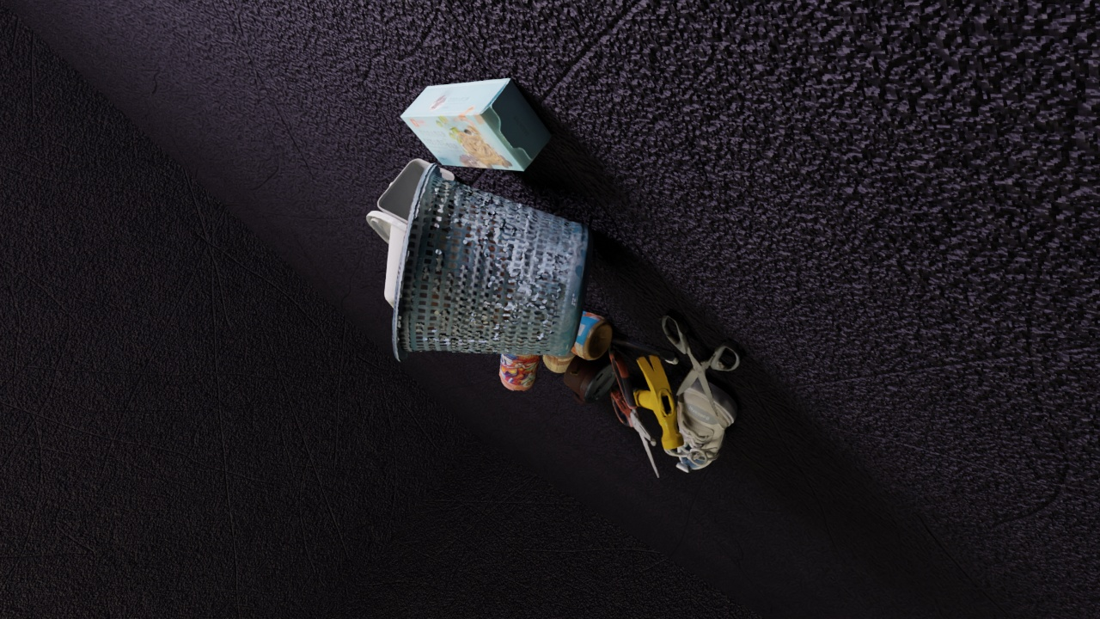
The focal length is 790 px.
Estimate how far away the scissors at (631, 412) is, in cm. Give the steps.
Edge pixels: (610, 351), (659, 477)
Physical span across the line of sight: about 20.3 cm
Apparent span = sqrt((659 - 610)^2 + (477 - 351)^2) = 135 px
Distance from the camera = focal length * physical span / apparent span = 790 * 20.3 / 135 = 118.8 cm
